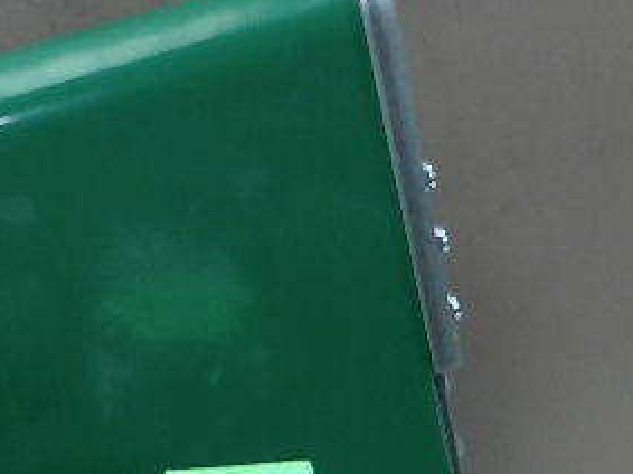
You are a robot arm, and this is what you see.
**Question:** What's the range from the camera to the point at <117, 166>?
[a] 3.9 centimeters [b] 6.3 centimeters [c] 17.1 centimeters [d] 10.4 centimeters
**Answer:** [c] 17.1 centimeters

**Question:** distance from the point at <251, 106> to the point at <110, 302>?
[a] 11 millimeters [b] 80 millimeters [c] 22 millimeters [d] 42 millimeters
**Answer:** [d] 42 millimeters

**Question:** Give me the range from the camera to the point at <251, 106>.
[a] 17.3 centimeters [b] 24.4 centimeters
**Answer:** [a] 17.3 centimeters

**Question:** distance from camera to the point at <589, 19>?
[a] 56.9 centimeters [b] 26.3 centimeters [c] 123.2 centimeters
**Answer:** [b] 26.3 centimeters

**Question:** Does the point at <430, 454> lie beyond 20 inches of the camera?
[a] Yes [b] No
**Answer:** [b] No

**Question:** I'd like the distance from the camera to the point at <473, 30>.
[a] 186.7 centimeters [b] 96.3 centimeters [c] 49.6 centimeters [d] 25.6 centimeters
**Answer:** [d] 25.6 centimeters

